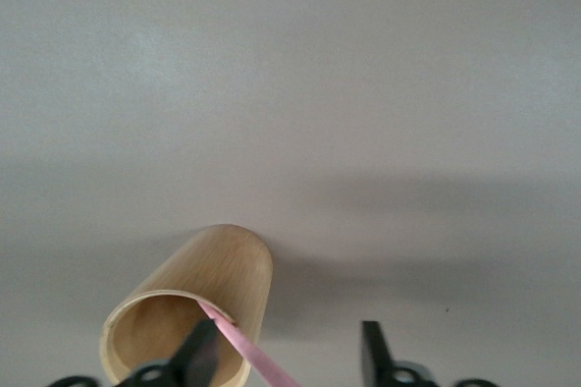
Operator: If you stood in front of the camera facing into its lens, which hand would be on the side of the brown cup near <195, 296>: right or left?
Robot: Right
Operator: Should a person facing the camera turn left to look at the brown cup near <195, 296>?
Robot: No
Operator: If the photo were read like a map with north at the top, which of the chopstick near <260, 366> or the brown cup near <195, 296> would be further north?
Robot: The brown cup
